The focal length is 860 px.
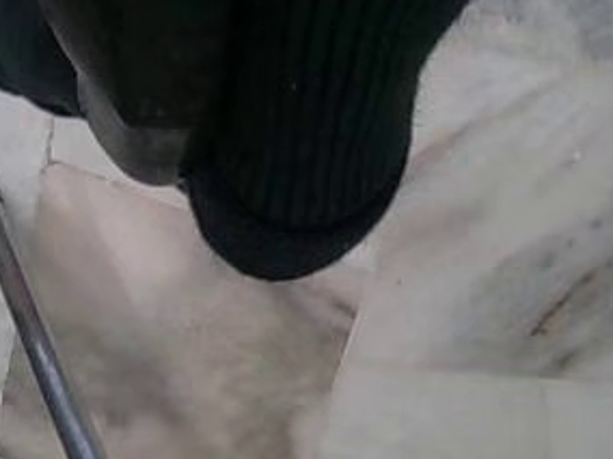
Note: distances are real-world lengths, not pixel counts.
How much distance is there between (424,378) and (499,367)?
8.0 cm

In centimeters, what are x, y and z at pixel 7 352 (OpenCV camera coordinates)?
(-26.1, 10.8, 73.1)

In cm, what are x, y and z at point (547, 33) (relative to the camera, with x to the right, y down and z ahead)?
(20.1, -16.6, 76.5)

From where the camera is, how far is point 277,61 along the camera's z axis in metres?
0.067

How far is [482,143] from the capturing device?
788 millimetres

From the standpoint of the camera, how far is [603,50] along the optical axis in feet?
2.592

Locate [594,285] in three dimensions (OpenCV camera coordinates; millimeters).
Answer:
(279, 55, 886)

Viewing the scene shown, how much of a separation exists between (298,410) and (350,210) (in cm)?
77.8

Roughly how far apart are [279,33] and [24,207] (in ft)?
2.173

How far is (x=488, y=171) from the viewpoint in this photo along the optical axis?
801mm

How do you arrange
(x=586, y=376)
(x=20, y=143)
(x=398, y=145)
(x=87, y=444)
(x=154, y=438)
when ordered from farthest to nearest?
(x=586, y=376) > (x=154, y=438) > (x=20, y=143) > (x=87, y=444) > (x=398, y=145)

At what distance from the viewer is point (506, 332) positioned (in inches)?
34.49

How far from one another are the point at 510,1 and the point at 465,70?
0.065 metres

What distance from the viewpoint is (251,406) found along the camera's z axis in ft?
2.701

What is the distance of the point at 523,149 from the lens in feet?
2.635

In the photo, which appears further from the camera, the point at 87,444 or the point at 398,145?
the point at 87,444

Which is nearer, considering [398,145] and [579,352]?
[398,145]

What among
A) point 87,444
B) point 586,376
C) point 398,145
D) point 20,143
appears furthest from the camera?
point 586,376

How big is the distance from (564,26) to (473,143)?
0.121 m

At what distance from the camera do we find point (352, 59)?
0.067 m

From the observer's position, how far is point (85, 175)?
0.693 m

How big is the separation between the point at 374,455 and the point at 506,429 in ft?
0.468

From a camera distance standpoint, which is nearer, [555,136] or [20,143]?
[20,143]
